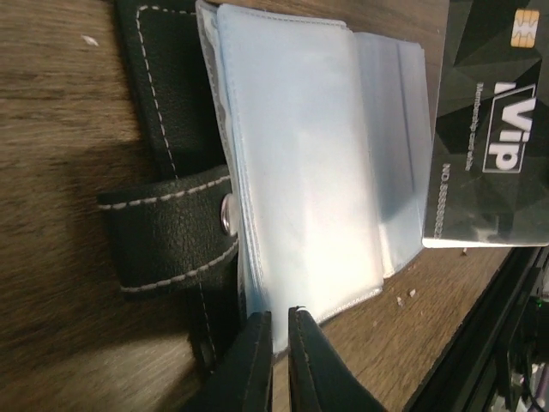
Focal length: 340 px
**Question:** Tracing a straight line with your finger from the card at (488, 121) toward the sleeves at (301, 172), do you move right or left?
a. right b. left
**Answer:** b

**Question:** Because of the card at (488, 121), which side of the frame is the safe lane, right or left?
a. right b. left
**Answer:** b

